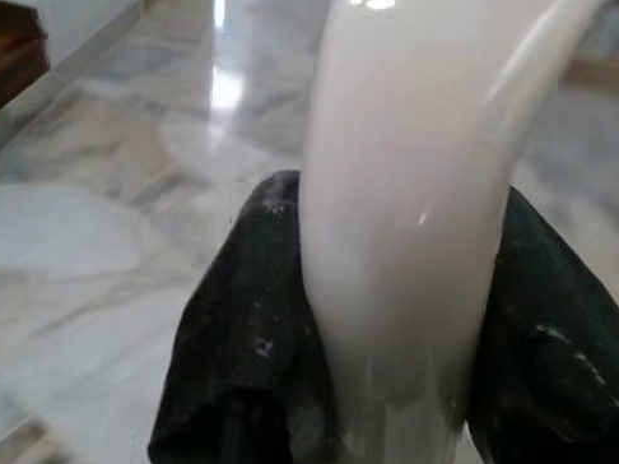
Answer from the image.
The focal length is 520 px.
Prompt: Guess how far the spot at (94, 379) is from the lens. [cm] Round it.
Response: 86

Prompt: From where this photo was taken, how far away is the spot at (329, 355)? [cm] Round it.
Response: 7

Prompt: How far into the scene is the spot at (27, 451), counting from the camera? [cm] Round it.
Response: 79

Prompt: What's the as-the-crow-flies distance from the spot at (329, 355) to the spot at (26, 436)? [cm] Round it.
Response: 90

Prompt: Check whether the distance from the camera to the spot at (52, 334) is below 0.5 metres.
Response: nope

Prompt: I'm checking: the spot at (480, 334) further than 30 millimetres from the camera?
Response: yep

